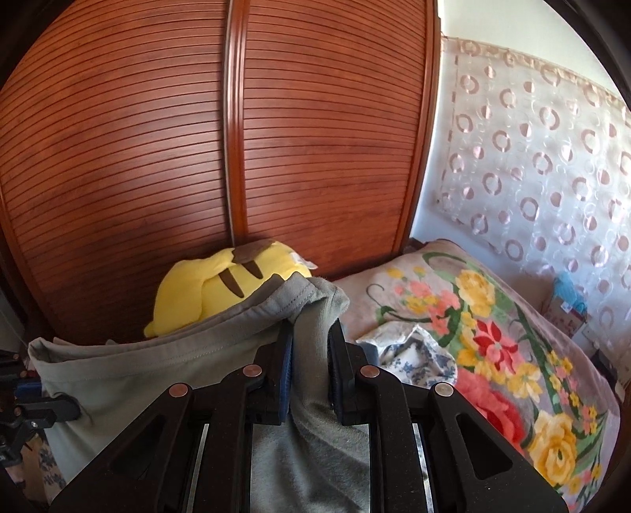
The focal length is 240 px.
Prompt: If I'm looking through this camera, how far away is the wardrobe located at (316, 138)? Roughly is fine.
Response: It's about 59 cm away.

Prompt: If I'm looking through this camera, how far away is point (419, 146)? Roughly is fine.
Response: It's about 79 cm away.

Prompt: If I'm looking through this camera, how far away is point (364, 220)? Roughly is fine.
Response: It's about 85 cm away.

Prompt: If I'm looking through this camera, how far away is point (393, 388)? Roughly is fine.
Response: It's about 7 cm away.

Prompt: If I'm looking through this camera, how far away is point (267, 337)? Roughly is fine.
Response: It's about 13 cm away.

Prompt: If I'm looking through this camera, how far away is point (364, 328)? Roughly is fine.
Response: It's about 61 cm away.

